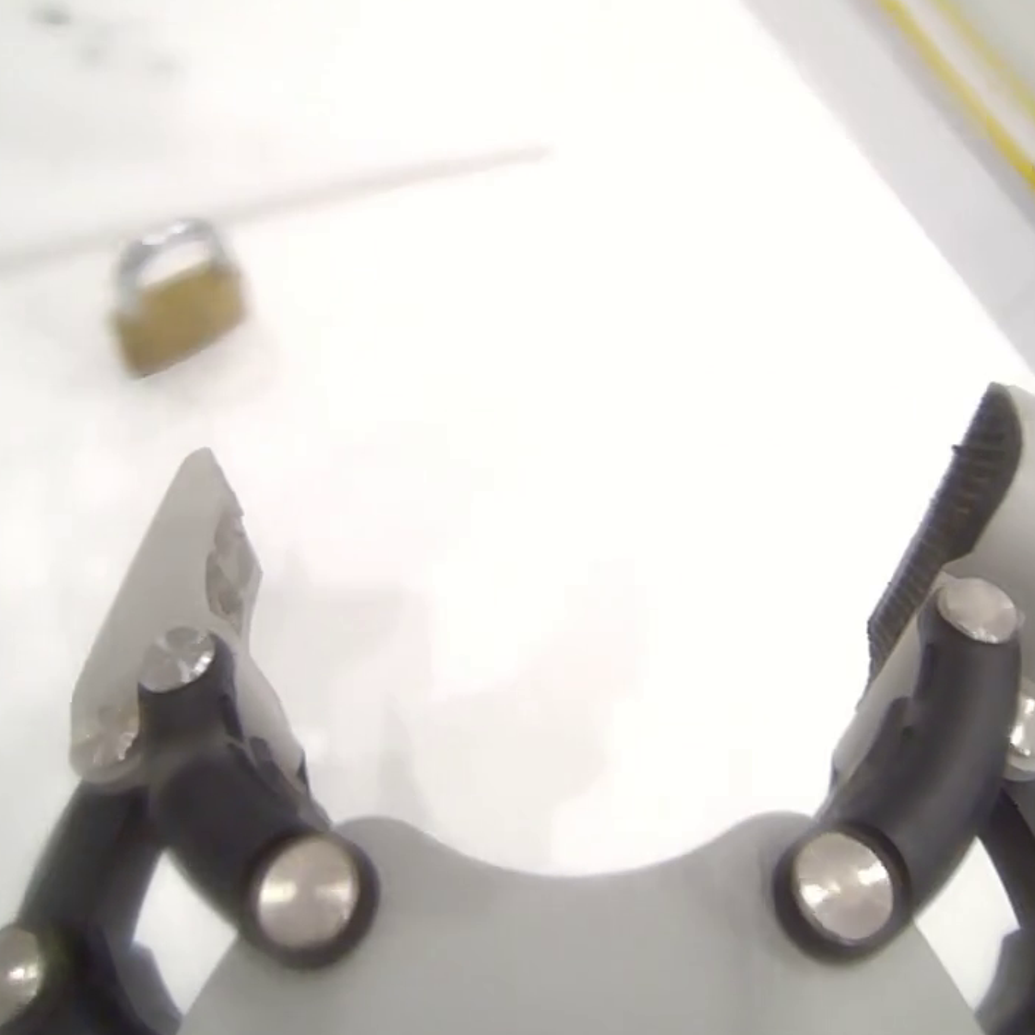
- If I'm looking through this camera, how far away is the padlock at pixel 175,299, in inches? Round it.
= 9
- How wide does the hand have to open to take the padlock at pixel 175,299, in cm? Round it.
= 4
